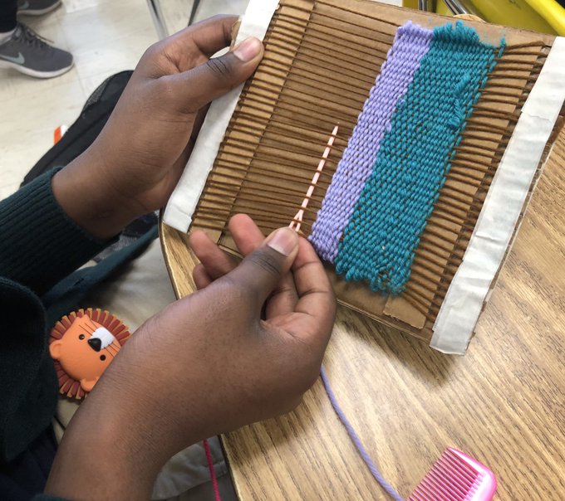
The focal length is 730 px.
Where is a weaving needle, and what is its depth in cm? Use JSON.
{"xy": [313, 182], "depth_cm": 45.1}
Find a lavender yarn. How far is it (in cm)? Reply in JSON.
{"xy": [368, 137], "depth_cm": 44.3}
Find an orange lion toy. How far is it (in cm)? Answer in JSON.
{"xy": [85, 348], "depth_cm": 51.6}
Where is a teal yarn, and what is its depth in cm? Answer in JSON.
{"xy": [415, 161], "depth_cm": 43.0}
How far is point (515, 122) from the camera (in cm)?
41.3
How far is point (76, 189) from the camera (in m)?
0.503
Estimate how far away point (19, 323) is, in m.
0.472
